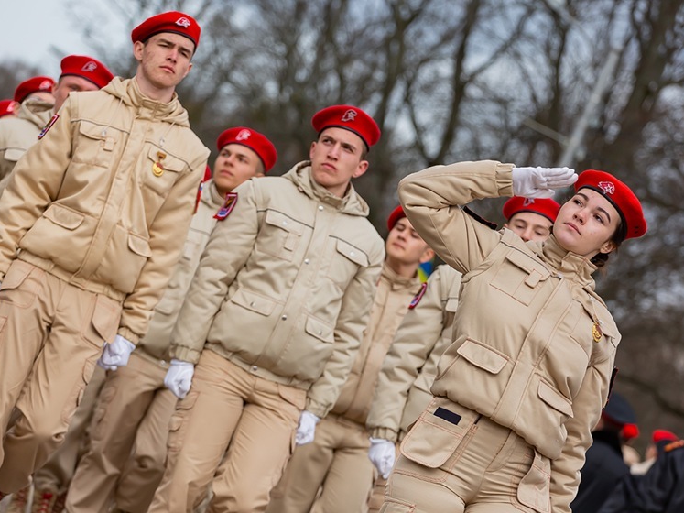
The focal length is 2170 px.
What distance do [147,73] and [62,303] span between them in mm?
1486

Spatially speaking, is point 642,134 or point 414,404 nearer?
point 414,404

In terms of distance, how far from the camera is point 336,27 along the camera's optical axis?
55.5 m

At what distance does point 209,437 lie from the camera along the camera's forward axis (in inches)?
492

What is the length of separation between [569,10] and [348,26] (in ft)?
35.7

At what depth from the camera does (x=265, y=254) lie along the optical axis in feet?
43.1

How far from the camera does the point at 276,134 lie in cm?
5416

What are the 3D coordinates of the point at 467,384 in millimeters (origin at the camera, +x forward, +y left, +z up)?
(9951, -576, -587)

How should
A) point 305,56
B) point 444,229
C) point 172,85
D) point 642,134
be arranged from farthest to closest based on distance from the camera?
point 305,56
point 642,134
point 172,85
point 444,229

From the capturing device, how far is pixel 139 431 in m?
16.1

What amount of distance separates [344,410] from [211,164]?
34.8 meters

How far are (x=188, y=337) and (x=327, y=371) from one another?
127 cm

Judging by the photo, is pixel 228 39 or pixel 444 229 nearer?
pixel 444 229

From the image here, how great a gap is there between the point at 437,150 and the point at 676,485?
3201cm

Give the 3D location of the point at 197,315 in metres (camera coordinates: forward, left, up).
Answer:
(12.76, 0.85, -0.35)

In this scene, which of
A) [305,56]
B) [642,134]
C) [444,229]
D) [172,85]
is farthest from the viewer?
[305,56]

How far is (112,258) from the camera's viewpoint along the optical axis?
468 inches

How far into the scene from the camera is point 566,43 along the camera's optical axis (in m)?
48.5

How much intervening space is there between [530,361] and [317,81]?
4531cm

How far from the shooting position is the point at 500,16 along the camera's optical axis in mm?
48801

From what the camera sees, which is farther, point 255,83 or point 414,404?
point 255,83

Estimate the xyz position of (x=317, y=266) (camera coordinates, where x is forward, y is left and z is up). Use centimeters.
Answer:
(1334, 15, -6)

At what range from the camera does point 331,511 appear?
599 inches
